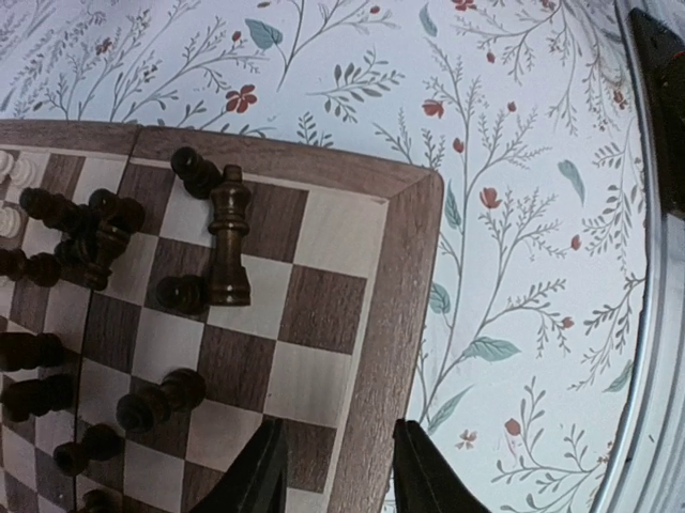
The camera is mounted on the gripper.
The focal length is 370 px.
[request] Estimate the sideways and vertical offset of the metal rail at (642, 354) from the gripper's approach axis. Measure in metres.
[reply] right by 0.181 metres, down by 0.037 metres
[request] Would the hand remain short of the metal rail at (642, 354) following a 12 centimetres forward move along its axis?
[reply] no
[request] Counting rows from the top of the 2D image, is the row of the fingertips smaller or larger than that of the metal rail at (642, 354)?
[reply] larger
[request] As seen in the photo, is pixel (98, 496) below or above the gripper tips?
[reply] below
